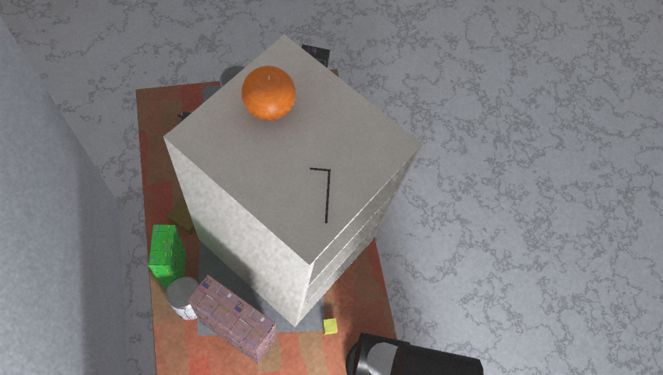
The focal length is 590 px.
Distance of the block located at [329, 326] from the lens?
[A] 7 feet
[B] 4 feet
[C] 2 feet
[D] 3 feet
[B]

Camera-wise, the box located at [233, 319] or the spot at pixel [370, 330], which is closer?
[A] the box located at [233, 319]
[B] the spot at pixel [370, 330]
[A]

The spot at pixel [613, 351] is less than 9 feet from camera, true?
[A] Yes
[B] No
[A]

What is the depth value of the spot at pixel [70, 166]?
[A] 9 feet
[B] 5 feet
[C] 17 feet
[B]

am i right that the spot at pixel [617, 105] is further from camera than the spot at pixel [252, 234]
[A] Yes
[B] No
[A]

